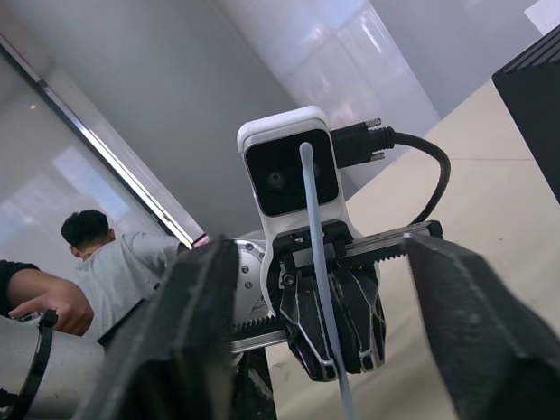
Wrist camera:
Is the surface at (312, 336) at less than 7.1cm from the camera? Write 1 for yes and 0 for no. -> 0
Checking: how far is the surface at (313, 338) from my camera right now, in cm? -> roughly 14.4cm
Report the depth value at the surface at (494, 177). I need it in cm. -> roughly 43.2cm
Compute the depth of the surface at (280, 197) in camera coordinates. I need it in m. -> roughly 0.185m
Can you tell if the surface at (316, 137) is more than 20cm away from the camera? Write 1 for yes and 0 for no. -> 0
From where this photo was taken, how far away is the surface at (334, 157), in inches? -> roughly 7.0in
